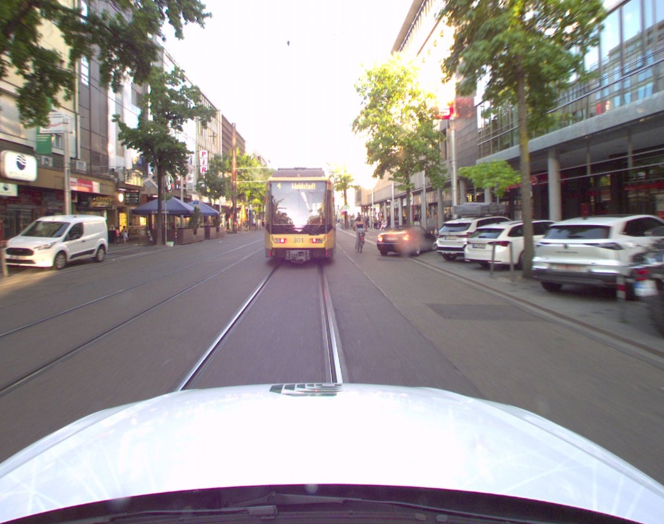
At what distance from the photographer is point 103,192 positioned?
74.0ft

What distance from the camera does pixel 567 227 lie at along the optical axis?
9.11m

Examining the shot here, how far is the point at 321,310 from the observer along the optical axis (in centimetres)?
753

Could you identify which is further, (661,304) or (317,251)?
(317,251)

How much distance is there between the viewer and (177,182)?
35.1 metres

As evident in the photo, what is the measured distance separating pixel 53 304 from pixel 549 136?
1708 centimetres

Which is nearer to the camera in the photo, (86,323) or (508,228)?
(86,323)

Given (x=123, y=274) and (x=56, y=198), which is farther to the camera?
(x=56, y=198)

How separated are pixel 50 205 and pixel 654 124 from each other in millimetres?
25724

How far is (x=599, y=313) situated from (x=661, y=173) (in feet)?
46.3

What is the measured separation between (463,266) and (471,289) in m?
5.07

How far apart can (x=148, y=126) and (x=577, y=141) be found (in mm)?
20519

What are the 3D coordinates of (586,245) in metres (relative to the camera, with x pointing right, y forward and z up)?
(4.73, 8.65, 0.34)

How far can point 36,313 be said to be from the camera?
24.2 feet

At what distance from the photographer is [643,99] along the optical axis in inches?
481

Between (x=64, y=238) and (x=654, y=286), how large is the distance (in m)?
15.8

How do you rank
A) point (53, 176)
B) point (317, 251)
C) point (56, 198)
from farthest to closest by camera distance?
1. point (56, 198)
2. point (53, 176)
3. point (317, 251)

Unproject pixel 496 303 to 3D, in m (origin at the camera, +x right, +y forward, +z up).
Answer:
(3.06, 8.70, -0.72)

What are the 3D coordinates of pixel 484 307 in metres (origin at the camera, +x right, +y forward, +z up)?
(2.69, 8.22, -0.76)

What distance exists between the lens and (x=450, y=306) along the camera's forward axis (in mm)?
8221

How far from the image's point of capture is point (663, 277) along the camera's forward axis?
21.1ft

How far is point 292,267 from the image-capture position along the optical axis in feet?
46.3

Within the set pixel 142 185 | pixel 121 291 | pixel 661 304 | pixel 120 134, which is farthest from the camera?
pixel 142 185
